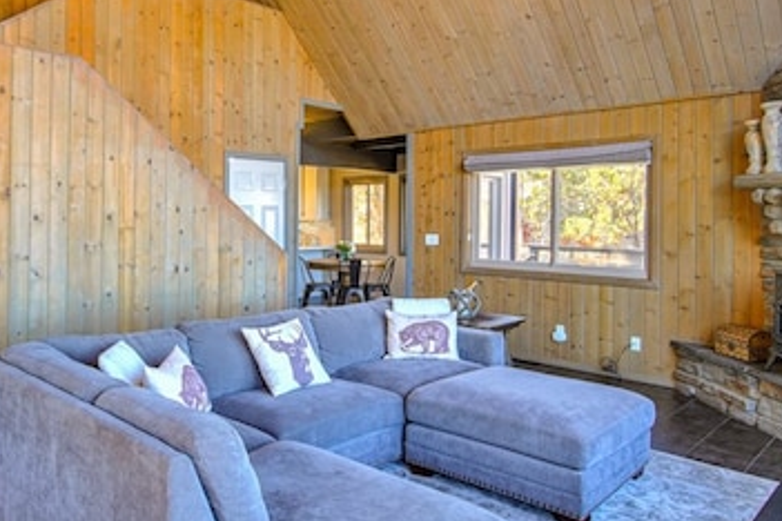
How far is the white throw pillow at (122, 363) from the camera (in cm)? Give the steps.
Edge pixels: (98, 354), (144, 384)
True size ≈ 23.8 cm
Apparent size = √((144 − 98)² + (384 − 354)²) = 55 px
Focal length ≈ 650 px
Distance from the camera = focal length × true size / apparent size = 650 × 23.8 / 55 = 281.3 cm
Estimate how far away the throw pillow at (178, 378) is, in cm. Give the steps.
Edge pixels: (167, 354), (210, 411)
True size ≈ 31.5 cm
Apparent size = √((210 − 167)² + (411 − 354)²) = 71 px
Distance from the camera = focal length × true size / apparent size = 650 × 31.5 / 71 = 288.4 cm
